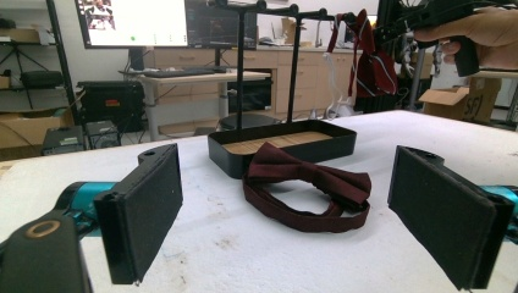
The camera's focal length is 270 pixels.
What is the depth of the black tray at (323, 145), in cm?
36.9
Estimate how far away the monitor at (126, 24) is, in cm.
149.0
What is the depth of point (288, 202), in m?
0.26
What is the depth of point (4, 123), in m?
1.85
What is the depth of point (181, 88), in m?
2.46
